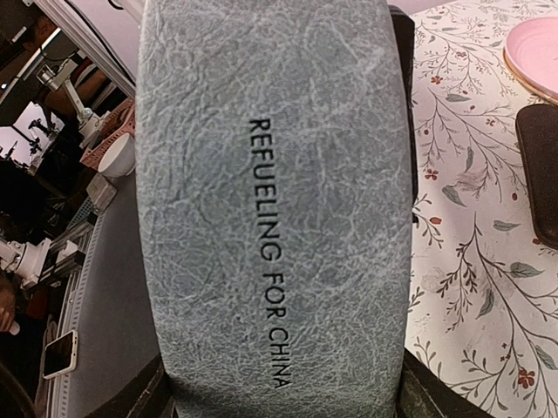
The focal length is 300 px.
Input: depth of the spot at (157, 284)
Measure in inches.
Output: 2.7 in.
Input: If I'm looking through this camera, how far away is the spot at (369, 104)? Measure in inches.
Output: 2.4 in.
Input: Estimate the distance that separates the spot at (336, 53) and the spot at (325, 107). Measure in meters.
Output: 0.013 m.
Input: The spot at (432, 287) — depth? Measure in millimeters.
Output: 224 mm.
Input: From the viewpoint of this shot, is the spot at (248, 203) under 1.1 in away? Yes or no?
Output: No.
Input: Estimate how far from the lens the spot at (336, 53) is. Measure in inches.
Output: 2.4 in.
